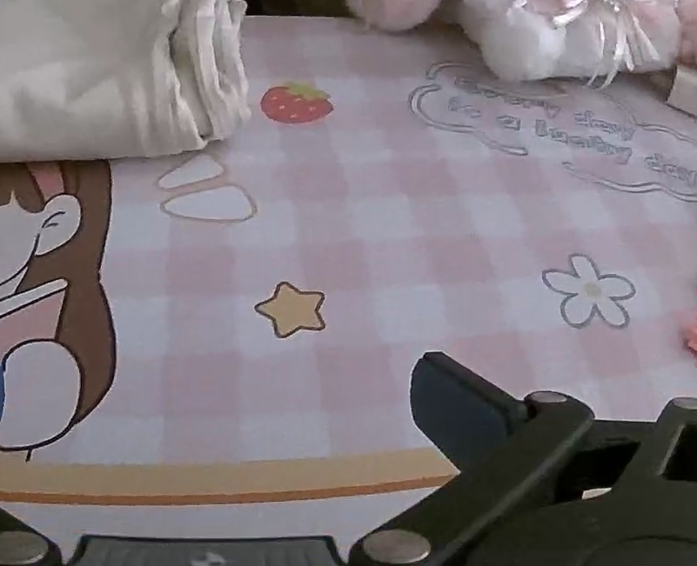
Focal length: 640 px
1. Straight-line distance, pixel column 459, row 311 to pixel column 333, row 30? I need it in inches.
Approx. 8.8 inches
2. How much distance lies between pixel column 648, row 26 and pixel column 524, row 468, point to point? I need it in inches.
Approx. 14.1 inches
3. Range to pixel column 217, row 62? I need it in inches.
Approx. 10.9 inches
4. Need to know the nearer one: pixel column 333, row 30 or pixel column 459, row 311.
Pixel column 459, row 311
